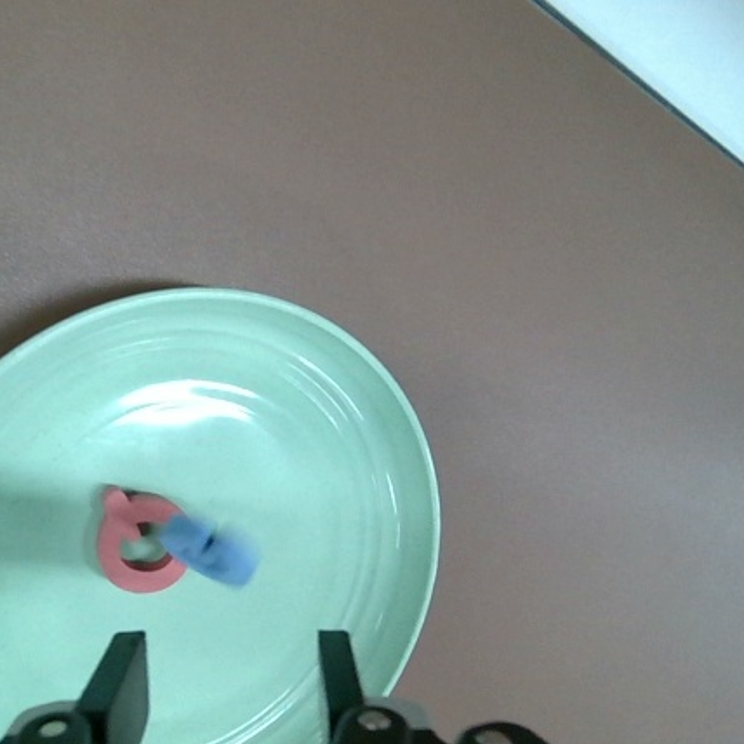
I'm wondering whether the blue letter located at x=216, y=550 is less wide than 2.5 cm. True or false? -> True.
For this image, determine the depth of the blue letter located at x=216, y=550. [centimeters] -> 23.8 cm.
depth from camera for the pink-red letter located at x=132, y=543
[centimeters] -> 22.5 cm.
